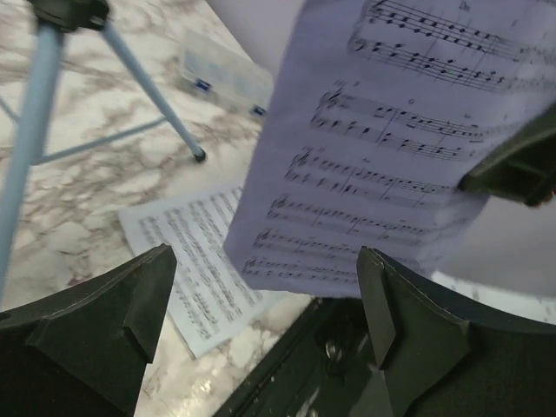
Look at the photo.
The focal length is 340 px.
Along the horizontal axis, is the pale blue stand leg at (33,117) to the left of the gripper?
(a) No
(b) Yes
(b)
If the gripper moves 6.7 centimetres forward, will its fingertips undershoot the pale blue stand leg at (33,117)?
(a) Yes
(b) No
(a)
